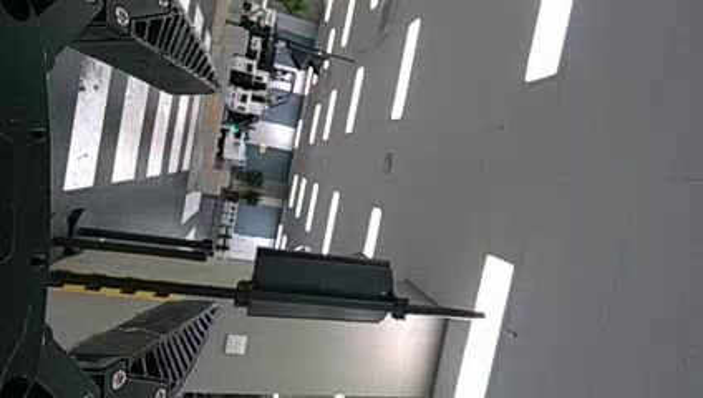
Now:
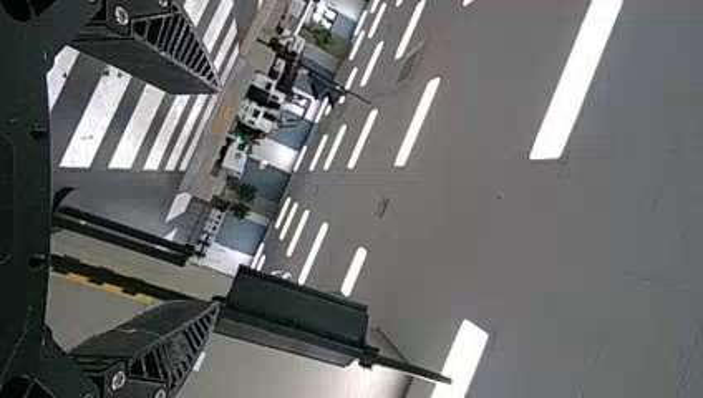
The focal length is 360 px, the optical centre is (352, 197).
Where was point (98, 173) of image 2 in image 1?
[103, 189]
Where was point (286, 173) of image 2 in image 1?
[287, 151]
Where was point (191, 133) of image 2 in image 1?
[185, 131]
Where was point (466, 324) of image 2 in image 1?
[490, 259]
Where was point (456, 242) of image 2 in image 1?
[467, 183]
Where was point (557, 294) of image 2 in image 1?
[575, 211]
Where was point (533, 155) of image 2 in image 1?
[528, 77]
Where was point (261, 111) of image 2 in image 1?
[248, 95]
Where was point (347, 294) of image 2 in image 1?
[370, 254]
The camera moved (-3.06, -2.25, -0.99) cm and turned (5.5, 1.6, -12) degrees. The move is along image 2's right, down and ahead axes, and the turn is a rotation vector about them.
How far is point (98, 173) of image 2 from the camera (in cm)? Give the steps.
In image 1: (103, 189)
Lens distortion: small
Corrected for the turn = (103, 189) rotated by (-5.5, -1.6, 12) degrees = (93, 170)
Parallax in x = 93 - 98 = -5 px, too small to triangulate
Depth by eye ≈ 270.3 cm
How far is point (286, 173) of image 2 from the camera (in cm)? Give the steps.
In image 1: (287, 151)
Lens distortion: small
Corrected for the turn = (287, 151) rotated by (-5.5, -1.6, 12) degrees = (285, 172)
Parallax in x = 285 - 286 = -1 px, too small to triangulate
Depth by eye ≈ 1255.9 cm
